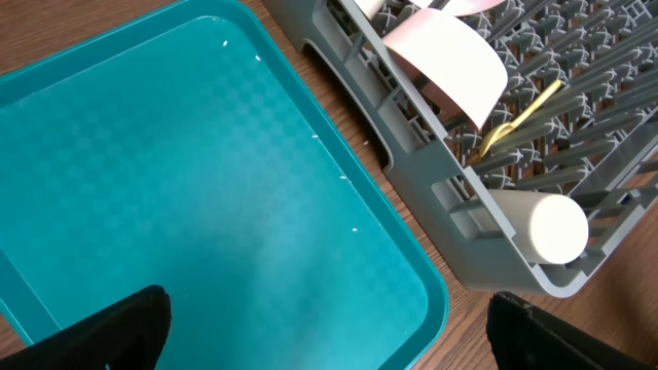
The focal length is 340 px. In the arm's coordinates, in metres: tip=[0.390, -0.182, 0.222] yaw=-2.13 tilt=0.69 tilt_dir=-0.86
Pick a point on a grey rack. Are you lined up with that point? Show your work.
Grey rack: pixel (579, 153)
Spot straight below the gripper: (269, 268)
Gap right in the picture: about 0.336 m
Gap up in the picture: about 0.127 m
Picture right, in the arm's axes = (cos(yaw), sin(yaw)) = (cos(-2.13), sin(-2.13)) = (-0.531, -0.848)
Picture up, in the arm's axes = (-sin(yaw), cos(yaw)) = (0.848, -0.531)
Move = gap right * picture right + gap up * picture up = 0.336 * (-0.531, -0.848) + 0.127 * (0.848, -0.531) = (-0.071, -0.352) m
Goal = tip + move = (0.390, -0.182) + (-0.071, -0.352) = (0.319, -0.534) m
Distance to move = sqrt((-0.071)^2 + (-0.352)^2) = 0.359 m
Lined up (within 0.02 m)? 0.359 >= 0.02, so no
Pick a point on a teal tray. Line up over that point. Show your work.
Teal tray: pixel (188, 185)
Spot straight below the gripper: (269, 268)
Gap right in the picture: about -0.077 m
Gap up in the picture: about 0.074 m
Picture right, in the arm's axes = (cos(yaw), sin(yaw)) = (cos(-2.13), sin(-2.13)) = (-0.531, -0.848)
Picture up, in the arm's axes = (-sin(yaw), cos(yaw)) = (0.848, -0.531)
Move = gap right * picture right + gap up * picture up = -0.077 * (-0.531, -0.848) + 0.074 * (0.848, -0.531) = (0.104, 0.026) m
Goal = tip + move = (0.390, -0.182) + (0.104, 0.026) = (0.494, -0.156) m
Distance to move = sqrt(0.104^2 + 0.026^2) = 0.107 m
Lined up already (within 0.02 m)? 0.107 >= 0.02, so no
